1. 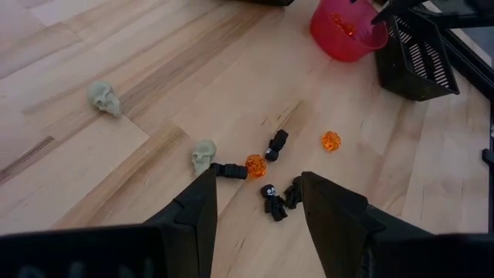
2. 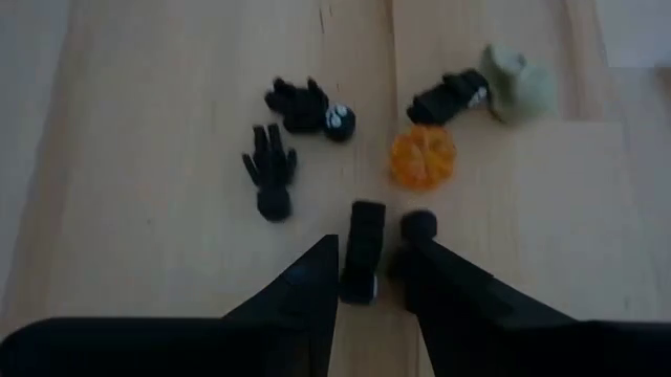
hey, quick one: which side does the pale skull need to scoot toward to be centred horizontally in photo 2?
left

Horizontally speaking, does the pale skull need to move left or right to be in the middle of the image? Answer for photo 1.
right

